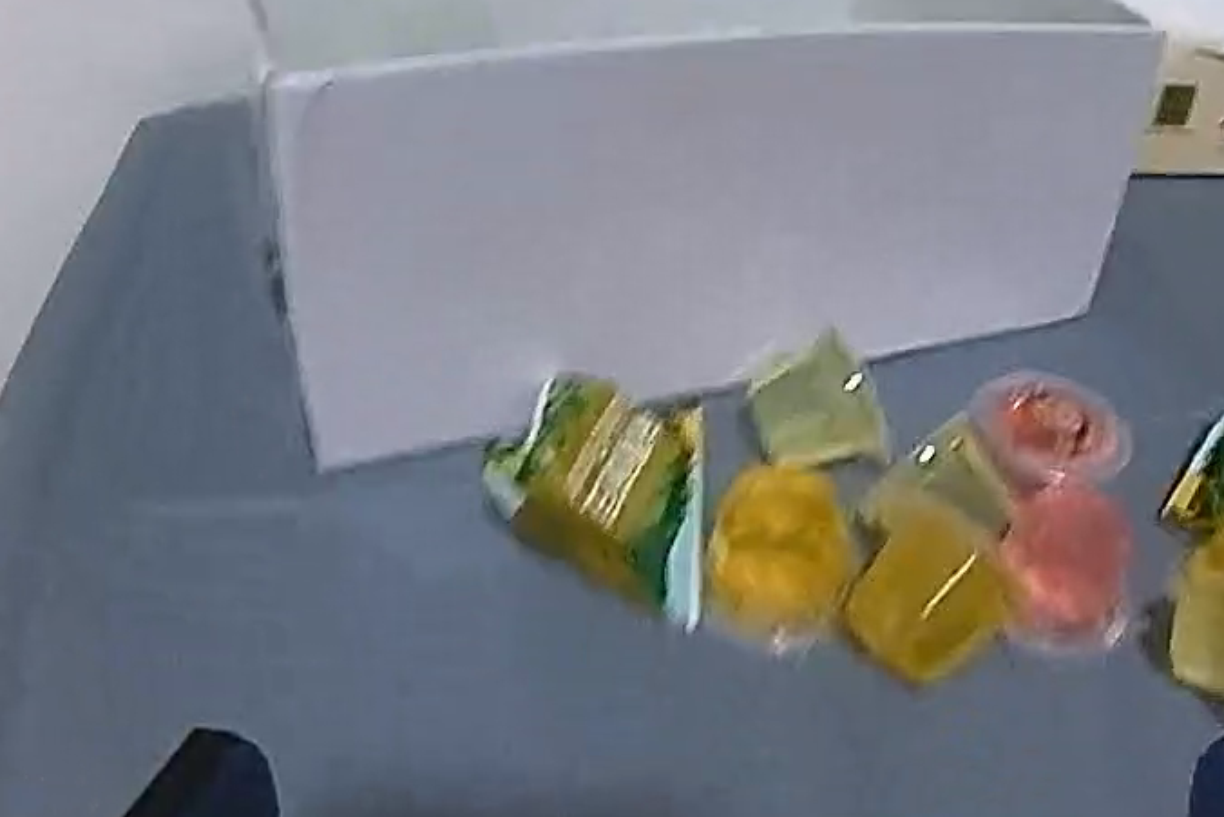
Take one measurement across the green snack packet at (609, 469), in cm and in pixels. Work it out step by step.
Real size ≈ 4.6 cm
Endpoints: (581, 571), (629, 398)
Apparent size = sqrt((629 - 581)^2 + (571 - 398)^2) = 180 px
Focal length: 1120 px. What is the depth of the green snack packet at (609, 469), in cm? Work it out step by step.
Depth = focal length * real size / apparent size = 1120 * 4.6 / 180 = 28.6 cm
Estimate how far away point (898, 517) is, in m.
0.27
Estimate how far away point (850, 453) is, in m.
0.32
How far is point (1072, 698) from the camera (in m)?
0.27
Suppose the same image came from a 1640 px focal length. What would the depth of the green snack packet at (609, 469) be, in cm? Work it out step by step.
Depth = focal length * real size / apparent size = 1640 * 4.6 / 180 = 41.9 cm
